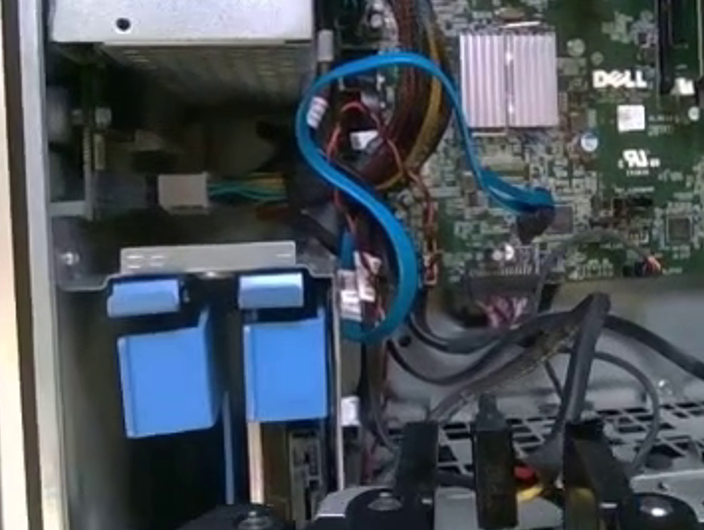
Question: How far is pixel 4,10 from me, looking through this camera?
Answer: 18.6cm

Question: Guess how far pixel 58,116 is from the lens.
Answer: 20.2cm

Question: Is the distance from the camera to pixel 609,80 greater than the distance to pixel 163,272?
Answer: yes

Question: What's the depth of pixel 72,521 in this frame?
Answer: 20.9cm

